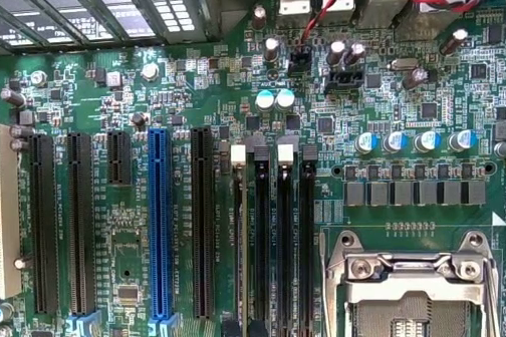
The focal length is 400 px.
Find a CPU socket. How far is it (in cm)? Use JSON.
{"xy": [407, 327], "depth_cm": 18.1}
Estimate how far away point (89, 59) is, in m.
0.20
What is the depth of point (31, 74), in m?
0.20
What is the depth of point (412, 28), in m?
0.17
